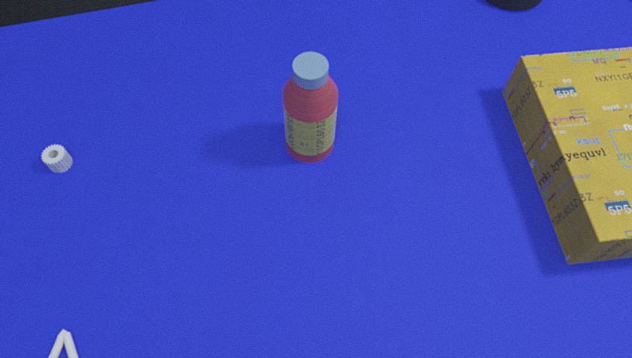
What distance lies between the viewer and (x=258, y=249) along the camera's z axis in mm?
453

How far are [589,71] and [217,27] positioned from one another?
41.0cm

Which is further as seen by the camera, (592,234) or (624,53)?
(624,53)

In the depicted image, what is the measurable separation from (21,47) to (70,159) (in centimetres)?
18.2

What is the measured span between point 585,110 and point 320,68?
25.9 cm

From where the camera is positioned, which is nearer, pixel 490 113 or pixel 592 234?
pixel 592 234

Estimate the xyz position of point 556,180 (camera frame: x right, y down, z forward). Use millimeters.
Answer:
(223, 2, 455)

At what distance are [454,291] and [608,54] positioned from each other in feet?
0.961

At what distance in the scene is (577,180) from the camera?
0.427m

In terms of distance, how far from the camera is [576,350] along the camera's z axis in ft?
1.356

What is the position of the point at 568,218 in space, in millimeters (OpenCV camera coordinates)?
(227, 35, 442)

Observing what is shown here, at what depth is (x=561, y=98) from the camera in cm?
47.2

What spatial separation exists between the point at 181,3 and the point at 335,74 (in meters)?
0.218

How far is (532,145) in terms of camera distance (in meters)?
0.492

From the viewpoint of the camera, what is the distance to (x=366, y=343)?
41.4 cm

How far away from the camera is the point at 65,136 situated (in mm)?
509

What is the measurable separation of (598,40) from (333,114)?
14.44 inches

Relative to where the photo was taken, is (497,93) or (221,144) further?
(497,93)

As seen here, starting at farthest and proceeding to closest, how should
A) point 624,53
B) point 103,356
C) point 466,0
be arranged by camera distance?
point 466,0, point 624,53, point 103,356

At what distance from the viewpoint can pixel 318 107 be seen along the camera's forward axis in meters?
0.424

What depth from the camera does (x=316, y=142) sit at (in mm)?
466

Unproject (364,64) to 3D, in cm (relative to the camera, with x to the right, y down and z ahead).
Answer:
(5.5, -13.1, 56.3)

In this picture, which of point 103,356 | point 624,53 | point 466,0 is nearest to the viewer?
point 103,356
